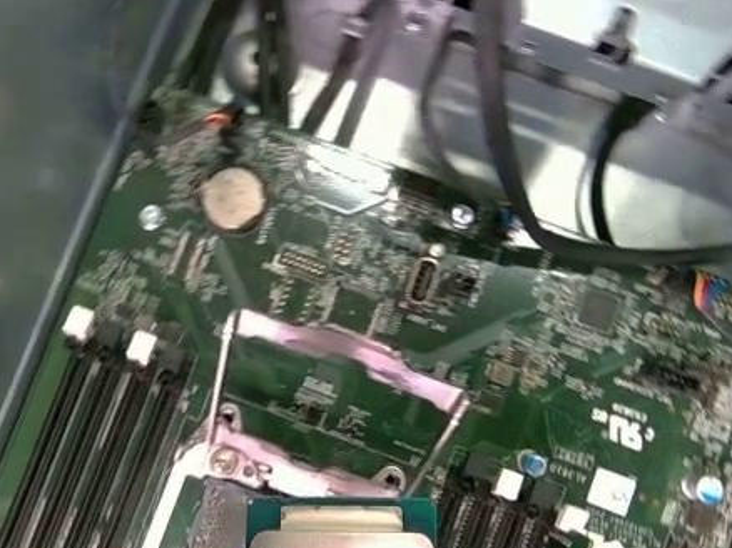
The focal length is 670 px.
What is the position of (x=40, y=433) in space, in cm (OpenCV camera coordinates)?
(-10.2, 5.0, 19.6)

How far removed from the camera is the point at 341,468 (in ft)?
0.671

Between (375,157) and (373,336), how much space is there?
0.059m

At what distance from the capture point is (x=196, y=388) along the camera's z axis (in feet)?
0.675

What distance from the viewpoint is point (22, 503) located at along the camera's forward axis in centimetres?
19.3

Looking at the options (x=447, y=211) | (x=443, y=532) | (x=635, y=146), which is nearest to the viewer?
(x=443, y=532)

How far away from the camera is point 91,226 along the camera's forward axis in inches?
8.28

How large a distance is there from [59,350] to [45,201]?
51mm

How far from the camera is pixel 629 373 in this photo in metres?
0.218

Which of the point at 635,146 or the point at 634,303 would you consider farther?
the point at 635,146

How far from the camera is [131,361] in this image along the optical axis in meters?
0.193

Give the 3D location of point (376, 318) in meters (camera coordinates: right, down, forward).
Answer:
(0.003, 0.014, 0.214)

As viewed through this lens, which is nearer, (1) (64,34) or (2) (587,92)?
(1) (64,34)

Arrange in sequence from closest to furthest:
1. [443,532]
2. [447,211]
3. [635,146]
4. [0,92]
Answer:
[0,92] < [443,532] < [447,211] < [635,146]

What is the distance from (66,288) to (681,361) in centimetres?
19.9

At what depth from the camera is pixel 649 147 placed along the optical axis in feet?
0.804

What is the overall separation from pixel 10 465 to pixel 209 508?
0.212 ft

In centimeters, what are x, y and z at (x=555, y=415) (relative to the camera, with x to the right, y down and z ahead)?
(6.0, 4.5, 21.4)

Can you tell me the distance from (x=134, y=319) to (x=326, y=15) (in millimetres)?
130

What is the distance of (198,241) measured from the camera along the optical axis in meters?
0.213

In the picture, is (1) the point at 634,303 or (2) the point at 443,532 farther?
(1) the point at 634,303

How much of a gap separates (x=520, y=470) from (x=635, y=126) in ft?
0.406

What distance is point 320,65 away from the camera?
24.4 cm
